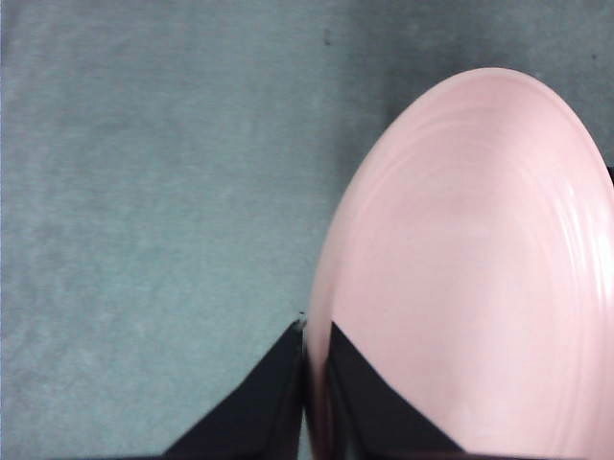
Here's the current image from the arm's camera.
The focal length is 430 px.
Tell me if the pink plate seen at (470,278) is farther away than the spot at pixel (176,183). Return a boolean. False
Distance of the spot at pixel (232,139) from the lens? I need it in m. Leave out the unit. 0.399
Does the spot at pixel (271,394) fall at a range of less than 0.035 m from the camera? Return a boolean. False
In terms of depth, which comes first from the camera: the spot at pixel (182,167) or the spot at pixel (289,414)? spot at pixel (289,414)
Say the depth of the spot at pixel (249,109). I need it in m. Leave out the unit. 0.401
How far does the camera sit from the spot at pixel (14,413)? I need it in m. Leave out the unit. 0.390
